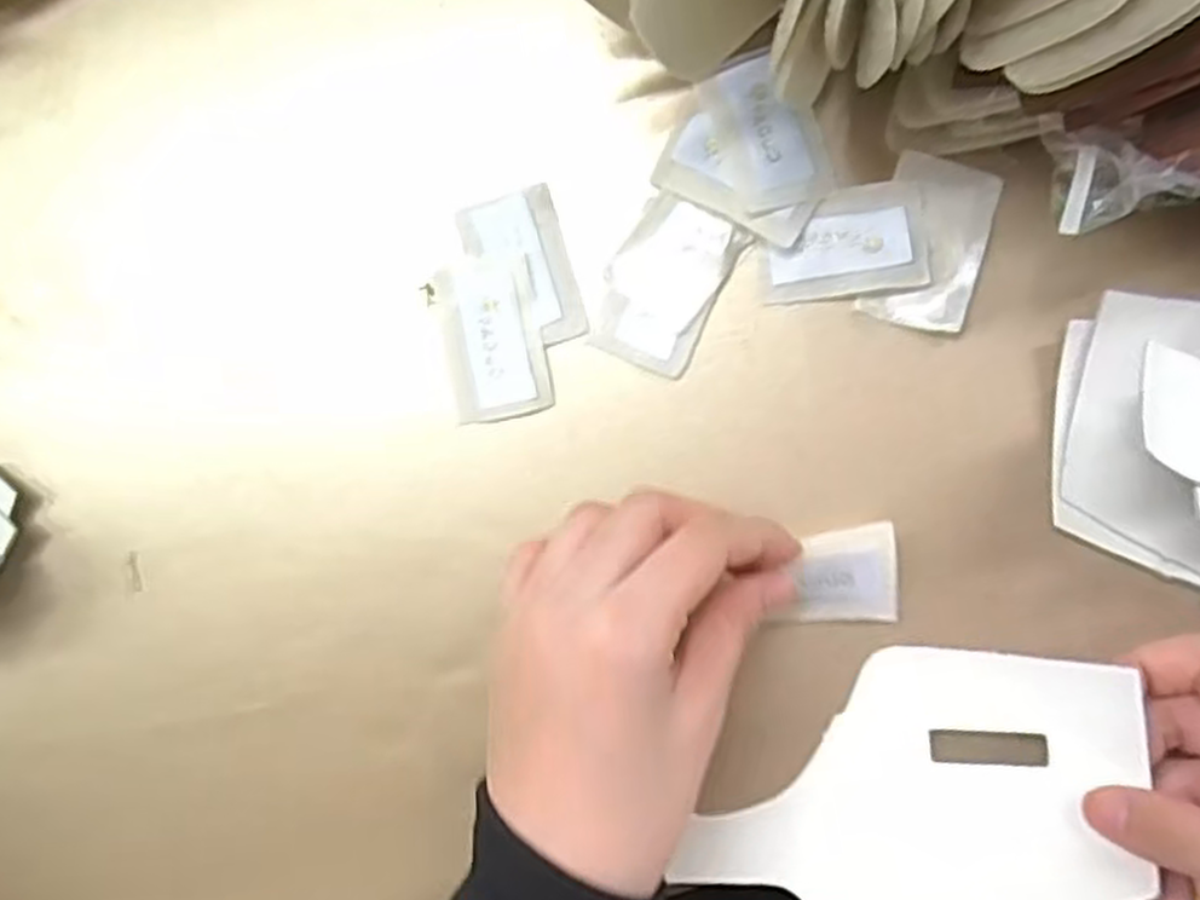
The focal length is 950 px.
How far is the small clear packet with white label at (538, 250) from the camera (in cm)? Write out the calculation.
Edges: (501, 195), (550, 346)
Actual span ≈ 5.5 cm
Span in pixels = √((550 - 501)² + (346 - 195)²) = 159 px
Depth = focal length × actual span / span in pixels = 950 × 5.5 / 159 = 32.9 cm
